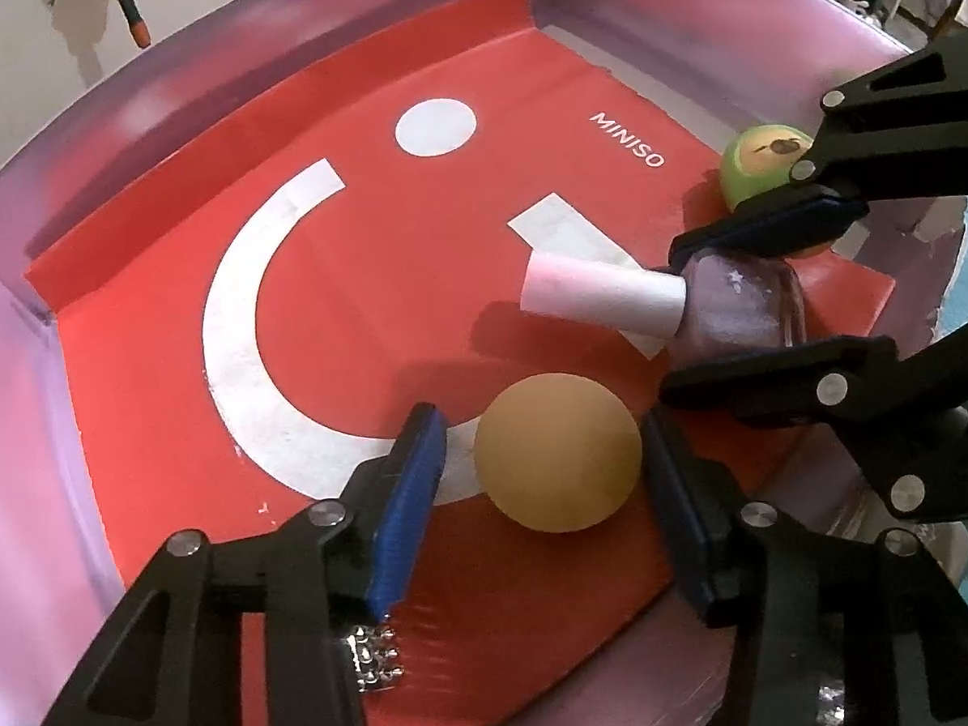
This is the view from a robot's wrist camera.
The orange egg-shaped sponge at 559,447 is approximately 3.6 cm in width.
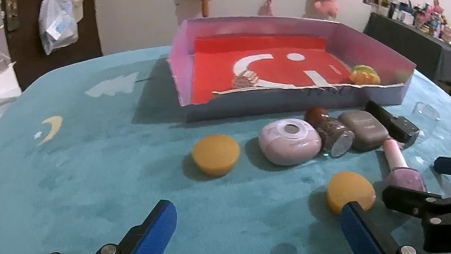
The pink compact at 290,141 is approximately 5.1 cm in width.
